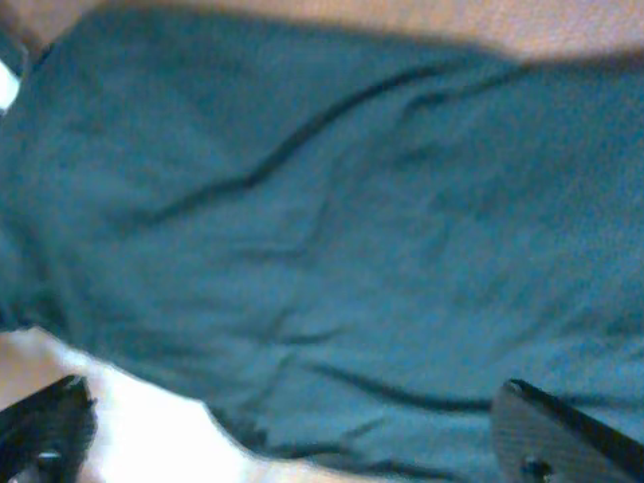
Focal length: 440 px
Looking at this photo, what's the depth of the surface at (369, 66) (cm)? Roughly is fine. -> Roughly 22 cm from the viewpoint.
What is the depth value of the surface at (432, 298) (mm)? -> That's 246 mm.
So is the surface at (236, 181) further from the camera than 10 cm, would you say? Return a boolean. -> true
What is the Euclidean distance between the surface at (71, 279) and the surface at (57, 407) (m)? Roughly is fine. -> Estimated: 0.24 m.
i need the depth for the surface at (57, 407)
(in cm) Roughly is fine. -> 8 cm or so.
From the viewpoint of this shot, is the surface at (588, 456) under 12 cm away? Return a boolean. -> true
